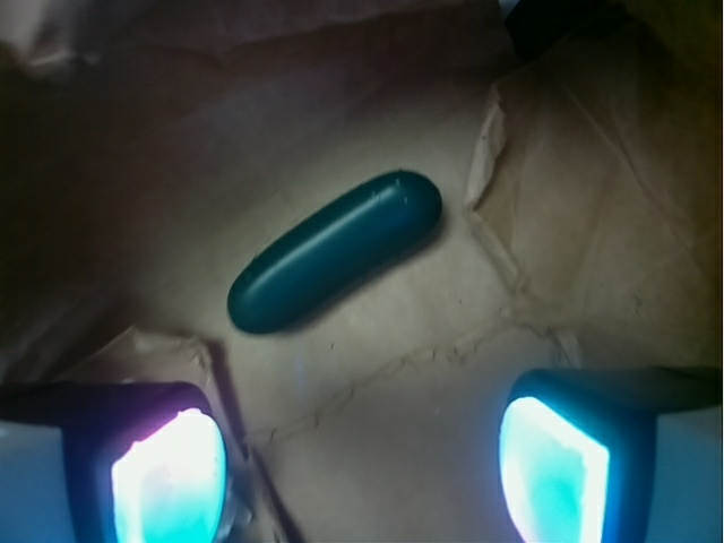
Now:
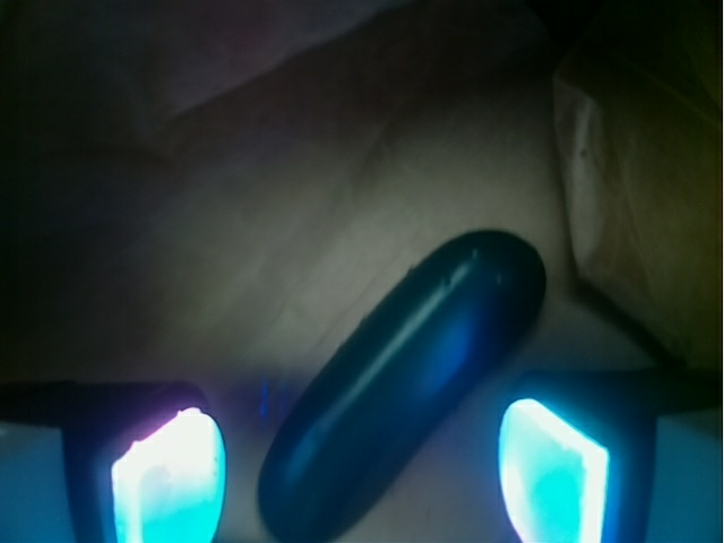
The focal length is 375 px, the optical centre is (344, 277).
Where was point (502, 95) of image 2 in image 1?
[466, 86]
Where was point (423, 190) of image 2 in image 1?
[387, 139]
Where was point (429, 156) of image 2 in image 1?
[399, 115]
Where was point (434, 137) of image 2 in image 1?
[408, 102]
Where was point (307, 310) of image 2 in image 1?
[282, 200]
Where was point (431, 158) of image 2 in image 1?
[400, 117]
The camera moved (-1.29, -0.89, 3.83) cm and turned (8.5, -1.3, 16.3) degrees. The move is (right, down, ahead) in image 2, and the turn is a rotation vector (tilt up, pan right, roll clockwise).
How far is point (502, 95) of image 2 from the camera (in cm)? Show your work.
Same point in image 1: (466, 86)
Lens distortion: small
With the camera's turn undone = (466, 86) rotated by (-8.5, 1.3, -16.3) degrees = (419, 125)
Disparity in x = 419 - 502 = -83 px
Pixels from centre = 419 - 344 = 75 px
Depth = (focal length * move right - pixels from centre * move ahead) / disparity = (375 * (-1.29) - 75 * 3.83) / (-83) = (-483.75 - 287.25) / (-83) = -771 / (-83) = 9.3 cm
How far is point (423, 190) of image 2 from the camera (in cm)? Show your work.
Same point in image 1: (387, 139)
Lens distortion: small
With the camera's turn undone = (387, 139) rotated by (-8.5, 1.3, -16.3) degrees = (362, 191)
Disparity in x = 362 - 423 = -61 px
Pixels from centre = 362 - 344 = 18 px
Depth = (focal length * move right - pixels from centre * move ahead) / disparity = (375 * (-1.29) - 18 * 3.83) / (-61) = (-483.75 - 68.94) / (-61) = -552.69 / (-61) = 9.1 cm
